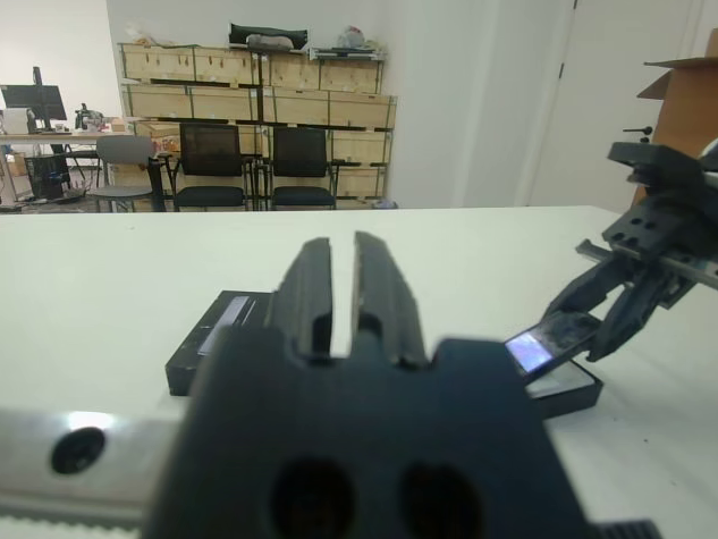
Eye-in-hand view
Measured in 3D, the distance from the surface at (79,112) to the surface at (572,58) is 3.96 meters.
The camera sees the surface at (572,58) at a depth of 2.35 meters.
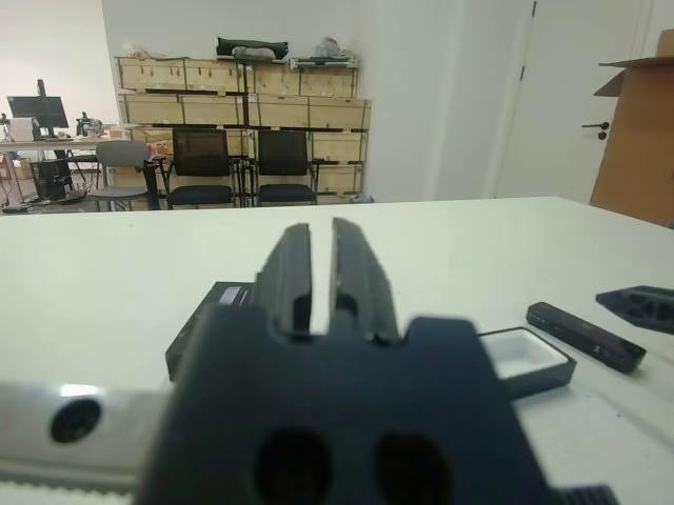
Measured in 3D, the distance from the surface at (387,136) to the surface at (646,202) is 1.70 meters.
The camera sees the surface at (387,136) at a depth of 2.60 meters.
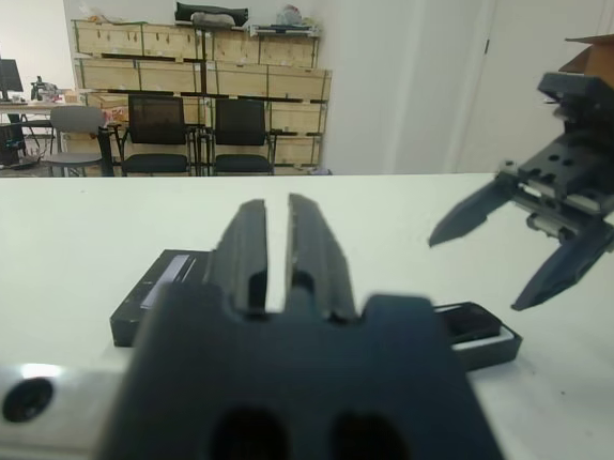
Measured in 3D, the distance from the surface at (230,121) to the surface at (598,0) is 2.32 meters.
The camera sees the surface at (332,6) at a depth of 2.51 meters.
